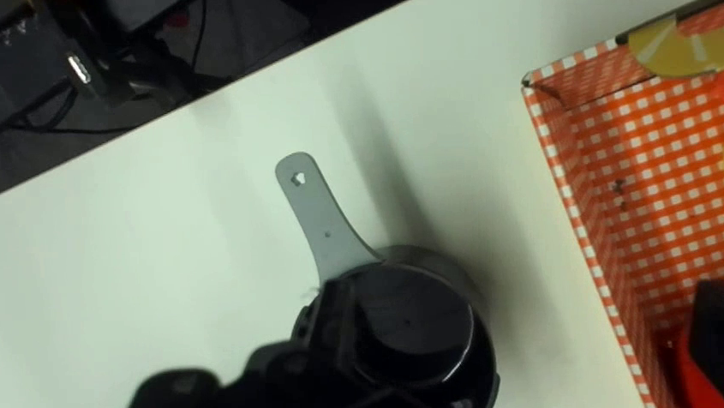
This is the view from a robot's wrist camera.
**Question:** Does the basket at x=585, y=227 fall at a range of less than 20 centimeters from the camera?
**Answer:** No.

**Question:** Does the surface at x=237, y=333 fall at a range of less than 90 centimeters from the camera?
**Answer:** Yes.

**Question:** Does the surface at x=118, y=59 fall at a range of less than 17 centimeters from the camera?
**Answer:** No.

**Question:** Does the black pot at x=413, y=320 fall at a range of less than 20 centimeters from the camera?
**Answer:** No.

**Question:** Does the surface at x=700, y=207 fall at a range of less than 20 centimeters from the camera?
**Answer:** No.

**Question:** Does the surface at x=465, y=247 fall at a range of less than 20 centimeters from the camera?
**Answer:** No.

